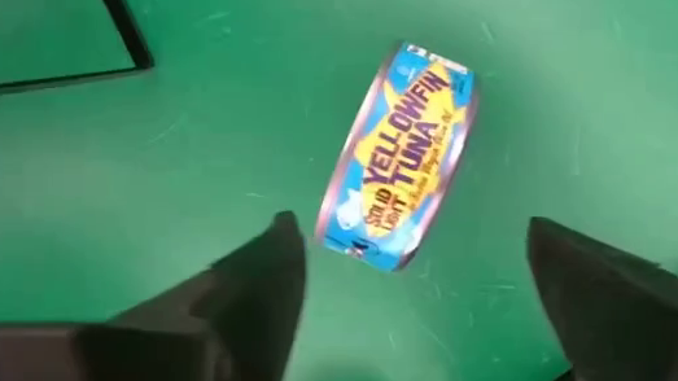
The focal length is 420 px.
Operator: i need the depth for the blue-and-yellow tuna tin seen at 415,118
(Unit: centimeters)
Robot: Close to 12.5 centimeters.
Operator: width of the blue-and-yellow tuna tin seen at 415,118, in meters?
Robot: I'd put it at 0.033 meters.
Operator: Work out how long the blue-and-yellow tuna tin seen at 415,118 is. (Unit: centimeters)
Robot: I'd put the blue-and-yellow tuna tin seen at 415,118 at 6.8 centimeters.
